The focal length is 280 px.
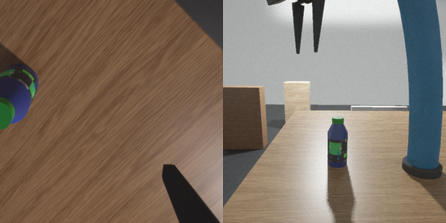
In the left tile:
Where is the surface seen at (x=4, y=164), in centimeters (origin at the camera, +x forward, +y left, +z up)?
(41.1, 16.4, -8.1)

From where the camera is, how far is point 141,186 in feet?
1.491

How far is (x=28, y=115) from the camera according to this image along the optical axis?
15.25 inches

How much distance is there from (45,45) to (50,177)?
0.670ft

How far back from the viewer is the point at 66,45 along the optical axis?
0.359 meters

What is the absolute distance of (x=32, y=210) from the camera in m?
0.449

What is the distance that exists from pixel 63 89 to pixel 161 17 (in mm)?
158

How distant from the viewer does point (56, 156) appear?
41.7 cm

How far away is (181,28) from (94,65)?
4.76 inches

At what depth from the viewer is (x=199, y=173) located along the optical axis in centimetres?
45.7

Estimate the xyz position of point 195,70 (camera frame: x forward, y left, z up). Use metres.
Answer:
(0.394, -0.113, 0.055)

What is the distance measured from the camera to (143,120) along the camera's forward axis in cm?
41.2

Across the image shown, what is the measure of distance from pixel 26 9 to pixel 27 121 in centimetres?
15.2

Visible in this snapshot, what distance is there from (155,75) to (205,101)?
0.276 ft

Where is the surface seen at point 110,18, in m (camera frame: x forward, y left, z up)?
(0.354, 0.001, 0.117)

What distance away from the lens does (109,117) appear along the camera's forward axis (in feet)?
1.324

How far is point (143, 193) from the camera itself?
18.09 inches
